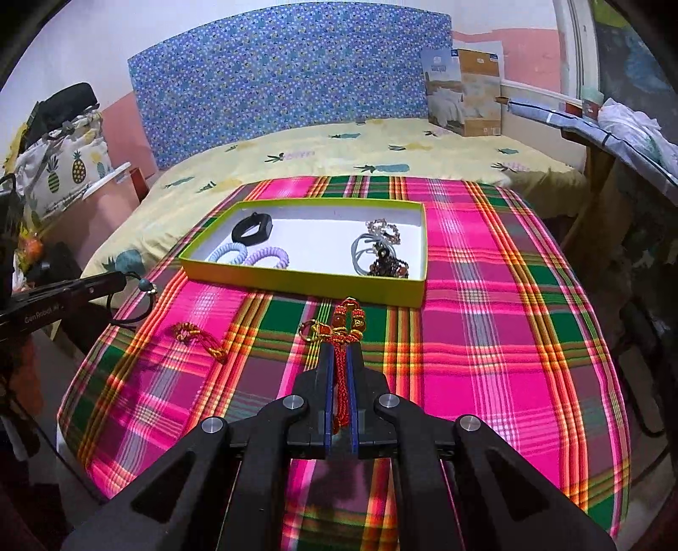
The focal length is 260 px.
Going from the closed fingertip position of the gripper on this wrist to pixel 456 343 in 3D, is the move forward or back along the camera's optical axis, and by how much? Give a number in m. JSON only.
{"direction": "forward", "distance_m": 0.068}

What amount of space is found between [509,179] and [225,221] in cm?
81.0

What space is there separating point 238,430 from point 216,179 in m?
0.988

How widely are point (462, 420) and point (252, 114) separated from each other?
1.586m

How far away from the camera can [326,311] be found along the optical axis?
23.9 cm

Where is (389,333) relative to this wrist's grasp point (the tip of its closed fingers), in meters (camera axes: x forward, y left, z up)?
(0.084, -0.043, -0.005)

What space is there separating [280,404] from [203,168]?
125.9 centimetres

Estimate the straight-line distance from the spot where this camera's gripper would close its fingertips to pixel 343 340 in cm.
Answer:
0.9

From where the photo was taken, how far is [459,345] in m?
0.196

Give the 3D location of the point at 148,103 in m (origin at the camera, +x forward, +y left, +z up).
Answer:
(0.922, 1.094, 1.046)

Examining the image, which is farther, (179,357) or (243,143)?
(243,143)

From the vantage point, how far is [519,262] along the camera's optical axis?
0.846 feet

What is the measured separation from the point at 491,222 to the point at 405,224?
0.438ft

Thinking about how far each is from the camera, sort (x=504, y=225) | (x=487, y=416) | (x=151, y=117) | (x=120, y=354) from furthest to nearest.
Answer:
(x=151, y=117), (x=504, y=225), (x=120, y=354), (x=487, y=416)

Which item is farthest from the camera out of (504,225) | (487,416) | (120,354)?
(504,225)

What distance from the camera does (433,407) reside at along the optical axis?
0.523 feet

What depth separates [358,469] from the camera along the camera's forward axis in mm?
134

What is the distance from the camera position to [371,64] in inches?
43.31

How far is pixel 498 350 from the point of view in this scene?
18.5 cm

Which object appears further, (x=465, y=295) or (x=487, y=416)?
(x=465, y=295)

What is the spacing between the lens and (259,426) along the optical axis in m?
0.066

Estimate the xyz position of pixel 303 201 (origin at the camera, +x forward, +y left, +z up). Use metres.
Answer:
(0.353, 0.048, 0.118)

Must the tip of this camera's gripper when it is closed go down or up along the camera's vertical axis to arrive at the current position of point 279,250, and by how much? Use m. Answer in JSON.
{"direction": "up", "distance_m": 0.076}

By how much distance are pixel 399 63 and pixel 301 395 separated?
1.749 m

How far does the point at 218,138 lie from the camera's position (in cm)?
122.3

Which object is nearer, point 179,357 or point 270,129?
point 179,357

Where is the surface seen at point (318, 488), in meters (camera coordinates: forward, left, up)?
(0.125, 0.011, -0.126)
